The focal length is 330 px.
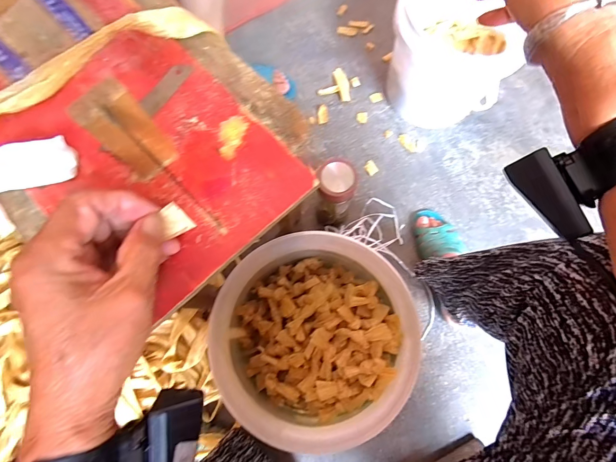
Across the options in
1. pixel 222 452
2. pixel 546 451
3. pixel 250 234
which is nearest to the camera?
pixel 250 234

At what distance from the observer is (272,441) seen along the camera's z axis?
0.38 m

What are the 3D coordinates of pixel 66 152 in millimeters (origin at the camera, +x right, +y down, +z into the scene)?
(-181, -59, 247)

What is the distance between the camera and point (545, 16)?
0.21m

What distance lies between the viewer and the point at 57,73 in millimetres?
267

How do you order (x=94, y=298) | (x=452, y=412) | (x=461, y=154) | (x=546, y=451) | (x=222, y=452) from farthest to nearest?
(x=461, y=154) → (x=452, y=412) → (x=222, y=452) → (x=546, y=451) → (x=94, y=298)

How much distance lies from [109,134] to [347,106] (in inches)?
26.23

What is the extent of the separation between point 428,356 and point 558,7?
0.58 m

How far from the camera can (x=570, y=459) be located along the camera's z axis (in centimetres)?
26.5

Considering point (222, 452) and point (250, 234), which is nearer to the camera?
point (250, 234)

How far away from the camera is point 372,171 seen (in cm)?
73.2

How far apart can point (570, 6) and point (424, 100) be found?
0.57 m

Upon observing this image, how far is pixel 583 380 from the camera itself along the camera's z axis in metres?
0.26

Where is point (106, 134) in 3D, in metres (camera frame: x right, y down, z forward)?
(-0.121, -0.058, 0.197)

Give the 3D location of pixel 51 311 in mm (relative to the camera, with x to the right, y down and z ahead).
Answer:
(-122, 38, 156)

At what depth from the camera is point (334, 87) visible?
789mm

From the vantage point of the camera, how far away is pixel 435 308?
656 millimetres

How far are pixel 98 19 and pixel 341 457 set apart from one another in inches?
27.84

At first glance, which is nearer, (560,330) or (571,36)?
(571,36)

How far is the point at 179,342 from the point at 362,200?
45.3cm

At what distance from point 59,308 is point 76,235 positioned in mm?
37

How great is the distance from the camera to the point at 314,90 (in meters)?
0.79

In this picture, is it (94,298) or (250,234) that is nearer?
(94,298)
